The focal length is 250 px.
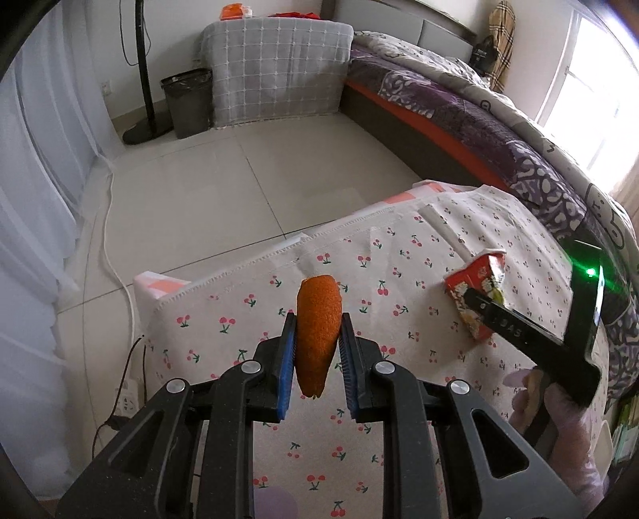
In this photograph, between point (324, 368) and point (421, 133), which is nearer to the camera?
point (324, 368)

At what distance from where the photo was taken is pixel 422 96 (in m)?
0.670

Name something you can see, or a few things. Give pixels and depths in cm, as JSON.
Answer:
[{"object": "bin", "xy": [188, 102], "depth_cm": 75.4}]

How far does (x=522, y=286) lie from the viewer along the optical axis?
0.889 feet

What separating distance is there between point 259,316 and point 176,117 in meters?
1.049

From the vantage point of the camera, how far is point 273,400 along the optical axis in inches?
2.62

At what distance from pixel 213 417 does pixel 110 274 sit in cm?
68.1

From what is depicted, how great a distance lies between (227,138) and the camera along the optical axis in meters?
0.882

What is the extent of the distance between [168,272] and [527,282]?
0.725 meters

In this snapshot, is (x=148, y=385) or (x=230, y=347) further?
(x=148, y=385)

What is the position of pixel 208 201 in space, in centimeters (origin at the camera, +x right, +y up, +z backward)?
(-33.1, 17.7, -66.5)

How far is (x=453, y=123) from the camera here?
0.605m

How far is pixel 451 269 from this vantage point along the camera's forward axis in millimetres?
274

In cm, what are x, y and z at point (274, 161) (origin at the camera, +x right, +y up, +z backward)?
(-15.8, 35.5, -81.5)

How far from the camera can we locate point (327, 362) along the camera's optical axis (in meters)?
0.097

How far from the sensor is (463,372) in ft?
0.661

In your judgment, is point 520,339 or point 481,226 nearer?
point 520,339

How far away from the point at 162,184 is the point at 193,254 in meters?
0.361
